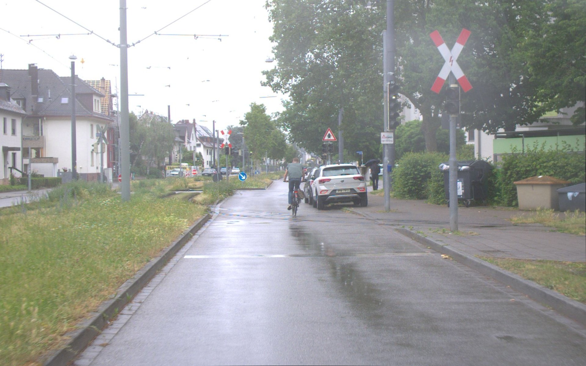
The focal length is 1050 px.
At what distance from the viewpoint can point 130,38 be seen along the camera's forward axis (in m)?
33.1

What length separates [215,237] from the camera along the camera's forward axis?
22226 millimetres

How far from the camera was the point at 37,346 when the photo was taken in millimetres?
7576

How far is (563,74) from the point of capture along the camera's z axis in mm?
30688

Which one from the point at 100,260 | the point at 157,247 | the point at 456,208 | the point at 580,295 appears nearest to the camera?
the point at 580,295

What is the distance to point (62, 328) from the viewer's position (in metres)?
8.64

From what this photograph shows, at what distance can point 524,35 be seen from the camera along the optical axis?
34810 millimetres

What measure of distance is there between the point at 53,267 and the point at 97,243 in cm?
369

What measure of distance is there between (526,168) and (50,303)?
22.8 m

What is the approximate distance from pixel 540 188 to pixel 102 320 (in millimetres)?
21094

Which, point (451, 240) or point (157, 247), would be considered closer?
point (157, 247)

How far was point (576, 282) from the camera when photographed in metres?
12.3

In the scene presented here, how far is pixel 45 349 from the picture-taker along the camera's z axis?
7710mm

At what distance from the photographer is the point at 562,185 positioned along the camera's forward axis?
92.7ft

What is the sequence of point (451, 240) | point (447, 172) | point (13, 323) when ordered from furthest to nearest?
point (447, 172), point (451, 240), point (13, 323)

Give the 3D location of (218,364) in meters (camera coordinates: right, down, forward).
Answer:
(-0.57, 1.44, 8.18)

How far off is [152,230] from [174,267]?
9.62 ft

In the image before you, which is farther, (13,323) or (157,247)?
(157,247)

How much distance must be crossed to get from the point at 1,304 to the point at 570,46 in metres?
25.2

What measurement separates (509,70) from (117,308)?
28.8m

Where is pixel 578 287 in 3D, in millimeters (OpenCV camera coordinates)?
(3193, 1198, 11620)

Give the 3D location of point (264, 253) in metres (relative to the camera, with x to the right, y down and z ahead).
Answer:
(-0.46, 1.29, 18.19)

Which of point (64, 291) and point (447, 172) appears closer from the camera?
point (64, 291)
